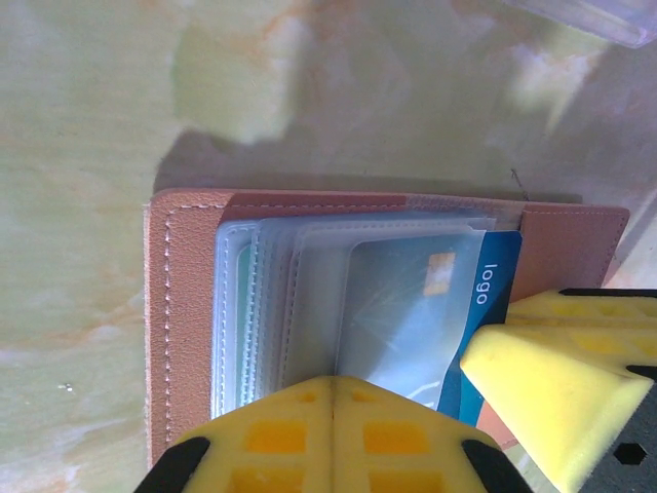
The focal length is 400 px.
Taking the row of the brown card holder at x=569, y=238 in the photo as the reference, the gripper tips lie below it.
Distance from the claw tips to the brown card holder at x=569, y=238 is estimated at 9.3 cm.
